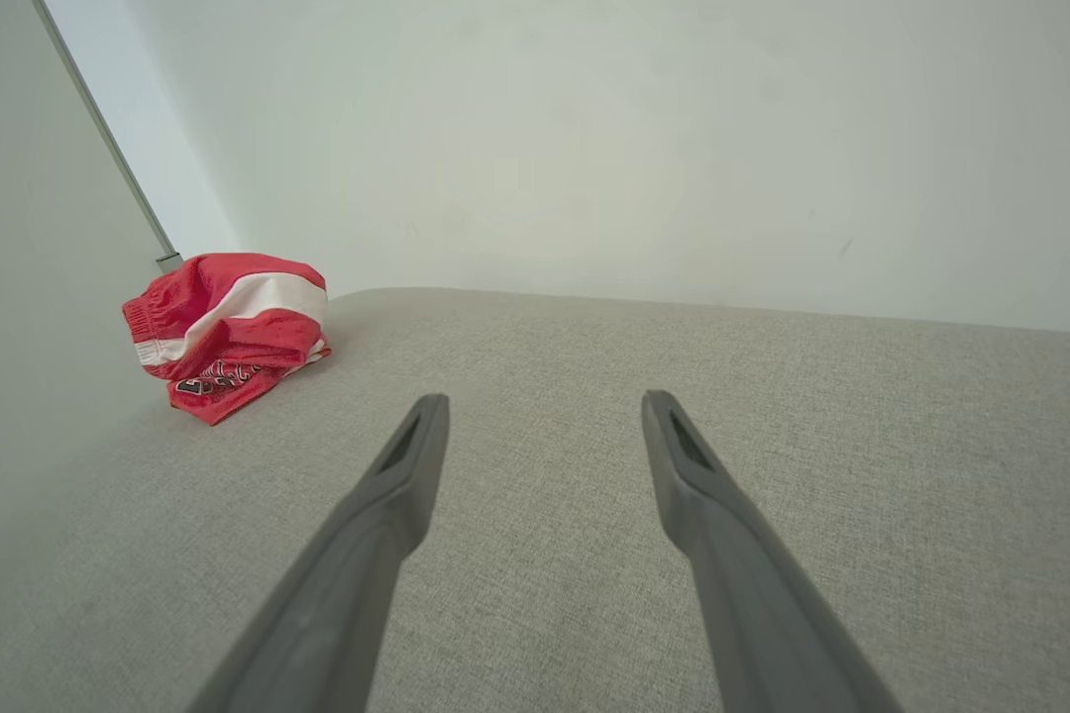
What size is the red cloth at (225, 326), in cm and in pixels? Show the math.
Real size ≈ 14.5 cm
Edges: (150, 373), (314, 271)
Apparent size = √((314 − 150)² + (373 − 271)²) = 193 px
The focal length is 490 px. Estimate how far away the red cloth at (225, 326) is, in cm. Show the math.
Distance from the camera = focal length × real size ÷ apparent size = 490 × 14.5 ÷ 193 = 36.8 cm
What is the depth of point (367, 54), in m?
0.64
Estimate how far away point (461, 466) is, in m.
0.26
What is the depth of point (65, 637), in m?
0.23
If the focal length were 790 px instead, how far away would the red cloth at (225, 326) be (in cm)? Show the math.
Distance from the camera = focal length × real size ÷ apparent size = 790 × 14.5 ÷ 193 = 59.4 cm
